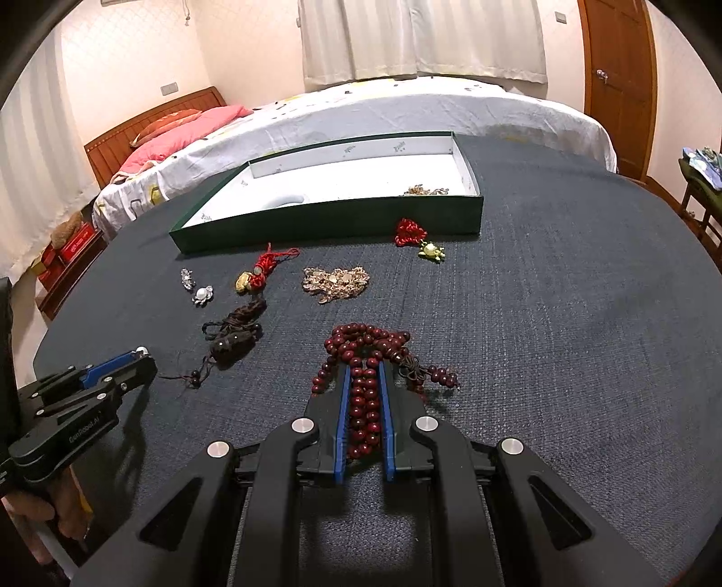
What is the depth value of the spot at (150, 258)? 30 cm, roughly.
Please report the distance between the lens and the spot at (548, 347). That's 13 cm.
How far away does the spot at (263, 427) sit from the point where this was shot? I'd estimate 13 cm.
Which sits further from the lens, the spot at (145, 271) or the spot at (298, 462)? The spot at (145, 271) is the farther one.
